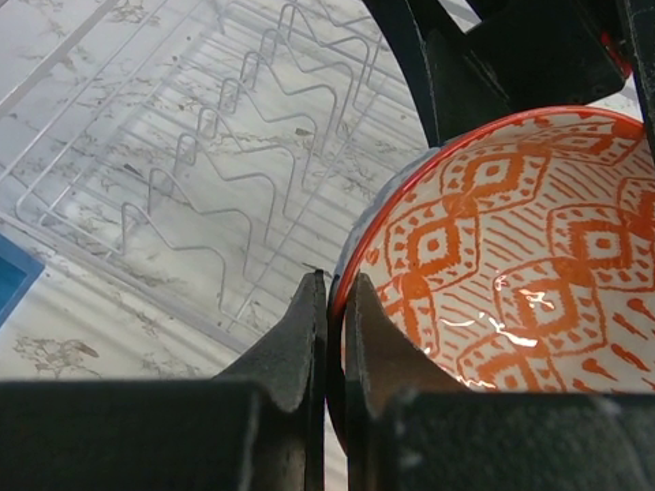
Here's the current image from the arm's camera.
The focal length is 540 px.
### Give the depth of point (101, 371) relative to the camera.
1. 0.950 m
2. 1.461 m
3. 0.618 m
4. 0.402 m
4.

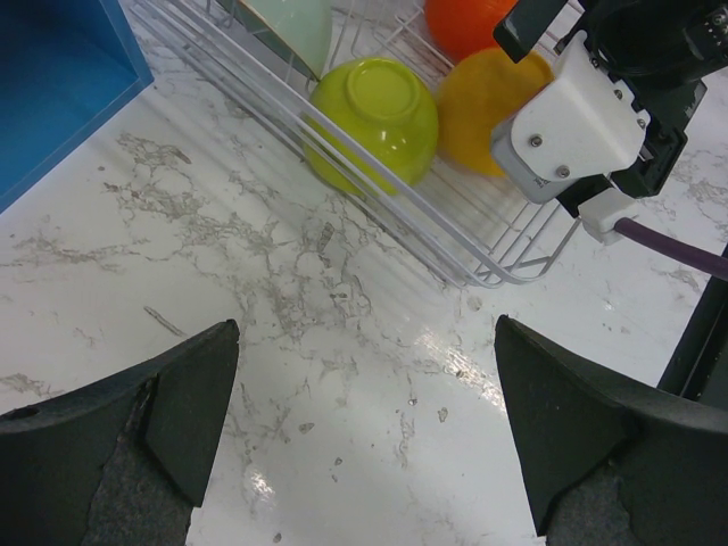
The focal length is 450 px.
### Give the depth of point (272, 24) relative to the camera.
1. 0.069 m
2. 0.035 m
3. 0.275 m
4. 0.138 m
3.

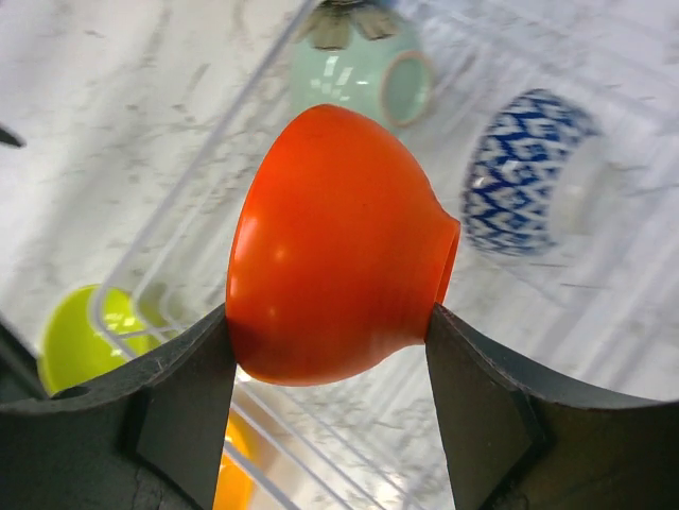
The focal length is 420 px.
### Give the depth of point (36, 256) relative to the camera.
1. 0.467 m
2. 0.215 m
1.

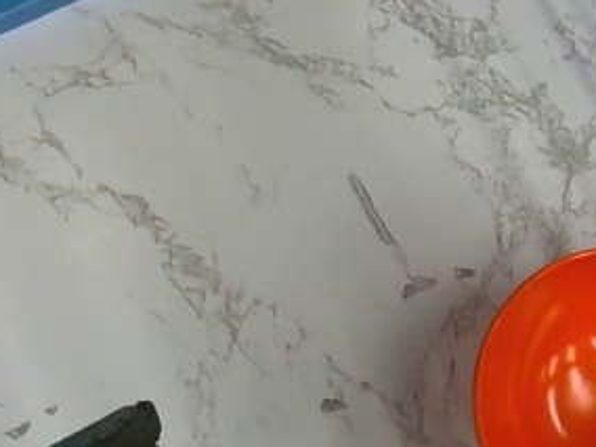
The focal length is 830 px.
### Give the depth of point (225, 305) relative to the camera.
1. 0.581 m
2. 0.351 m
2.

